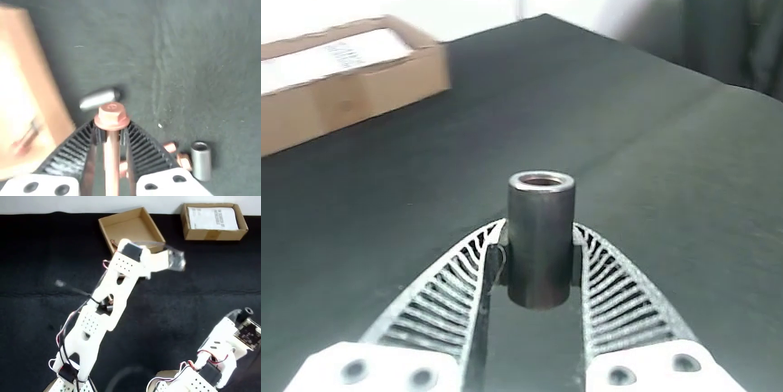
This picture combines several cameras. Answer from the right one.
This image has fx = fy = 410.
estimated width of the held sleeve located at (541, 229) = 0.02 metres
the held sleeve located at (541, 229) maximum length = 0.04 metres
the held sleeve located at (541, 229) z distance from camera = 0.12 metres
